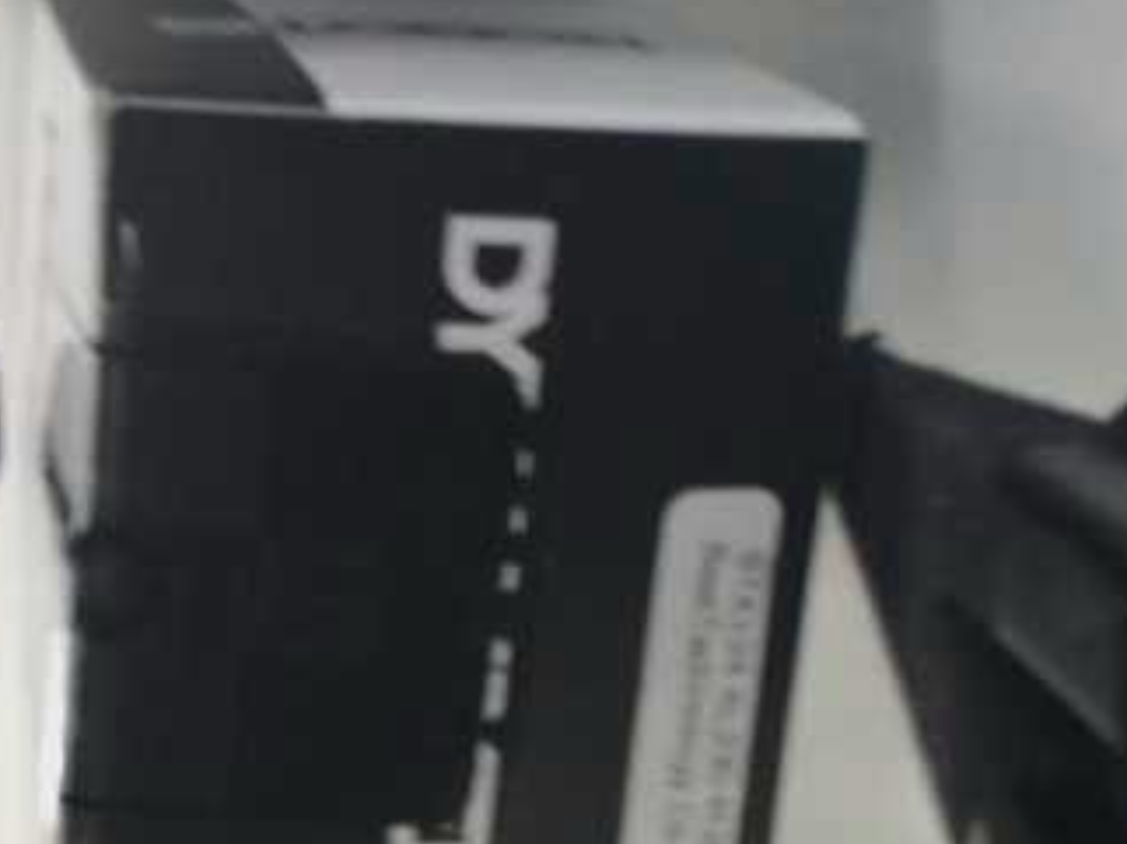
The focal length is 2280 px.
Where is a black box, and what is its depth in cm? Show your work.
Location: (432, 383)
Opposite edges: (48, 490), (814, 519)
Span in pixels = sqrt((814 - 48)**2 + (519 - 490)**2) = 767 px
Actual span ~ 4.8 cm
Distance = focal length * actual span / span in pixels = 2280 * 4.8 / 767 = 14.3 cm
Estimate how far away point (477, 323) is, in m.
0.135
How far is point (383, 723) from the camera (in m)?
0.142
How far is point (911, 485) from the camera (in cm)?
14.0
